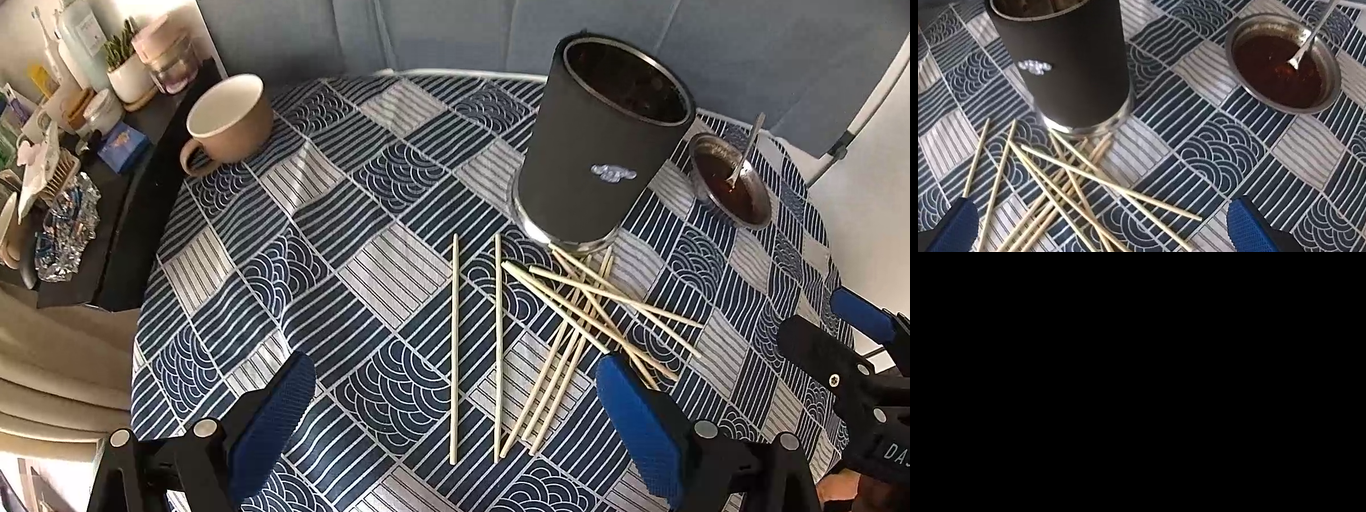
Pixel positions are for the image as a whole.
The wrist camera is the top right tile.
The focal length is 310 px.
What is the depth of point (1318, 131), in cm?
28.4
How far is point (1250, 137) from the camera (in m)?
0.30
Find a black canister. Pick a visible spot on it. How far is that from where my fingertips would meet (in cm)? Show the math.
Where the fingertips would meet: pixel (1101, 199), depth ~ 12.9 cm
Black canister: pixel (1062, 58), depth ~ 23.3 cm
Forward = object depth - fingertip depth = 23.3 - 12.9 = 10.4 cm
Right of the fingertips ~ -2.9 cm
Down from the fingertips ~ -7.9 cm
Straight-line distance = sqrt(forward**2 + right**2 + down**2) = sqrt(10.4**2 + (-2.9)**2 + (-7.9)**2) = 13.4 cm
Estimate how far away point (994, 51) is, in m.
0.42
